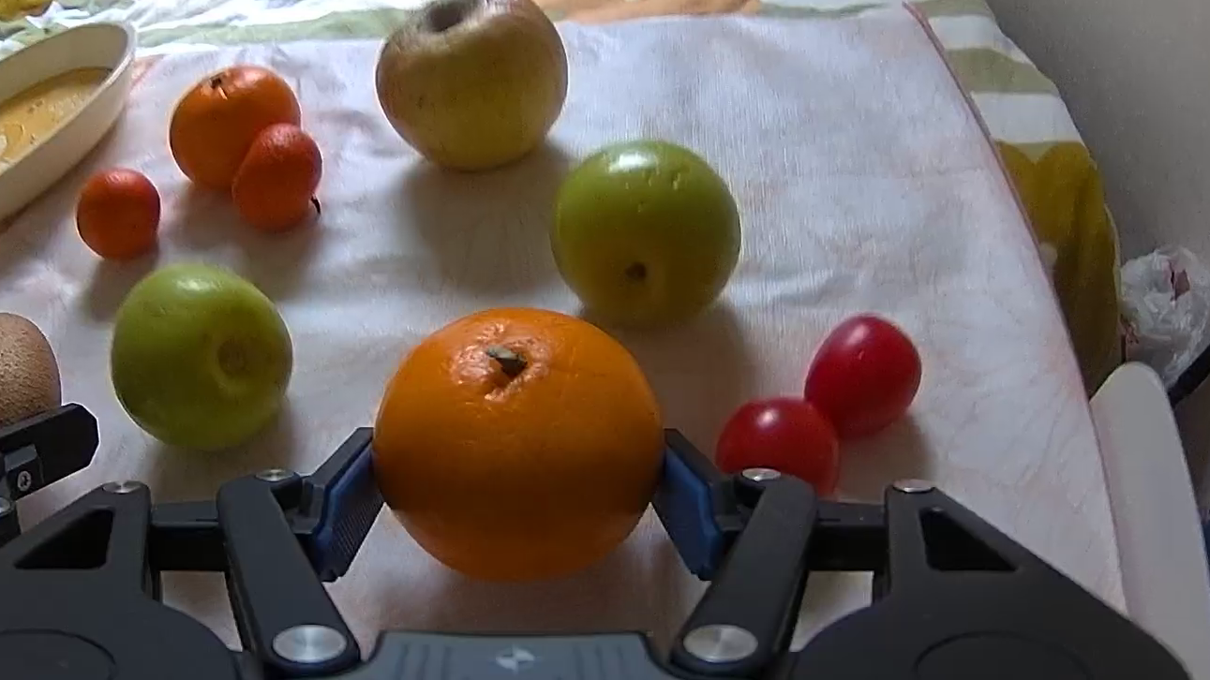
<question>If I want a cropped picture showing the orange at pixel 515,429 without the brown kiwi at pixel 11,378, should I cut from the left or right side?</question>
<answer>left</answer>
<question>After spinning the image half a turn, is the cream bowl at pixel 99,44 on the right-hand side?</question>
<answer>yes</answer>
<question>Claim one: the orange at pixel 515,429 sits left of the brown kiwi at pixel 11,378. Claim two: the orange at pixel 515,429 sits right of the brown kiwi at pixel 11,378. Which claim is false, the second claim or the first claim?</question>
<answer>the first claim</answer>
